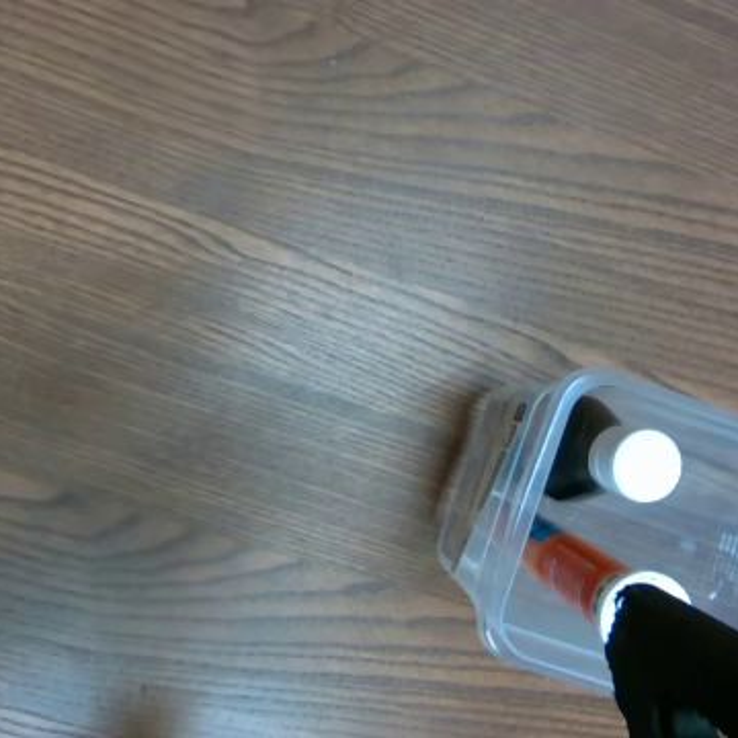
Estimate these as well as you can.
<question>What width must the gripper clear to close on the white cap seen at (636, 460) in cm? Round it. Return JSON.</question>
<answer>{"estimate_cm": 4}</answer>
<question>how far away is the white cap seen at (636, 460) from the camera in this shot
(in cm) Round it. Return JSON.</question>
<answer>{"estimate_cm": 27}</answer>
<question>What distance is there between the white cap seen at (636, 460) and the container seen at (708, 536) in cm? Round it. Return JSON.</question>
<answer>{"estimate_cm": 18}</answer>
